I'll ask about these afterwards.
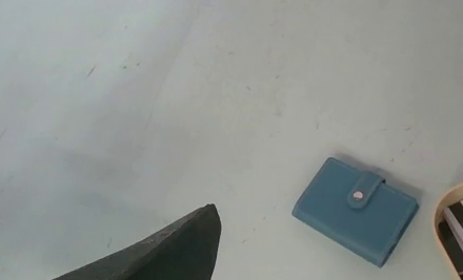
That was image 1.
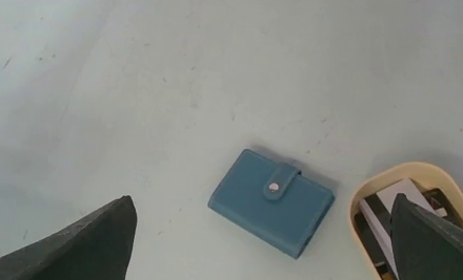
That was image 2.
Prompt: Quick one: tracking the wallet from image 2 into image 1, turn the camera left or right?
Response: Right

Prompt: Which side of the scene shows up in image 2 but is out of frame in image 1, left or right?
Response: Right

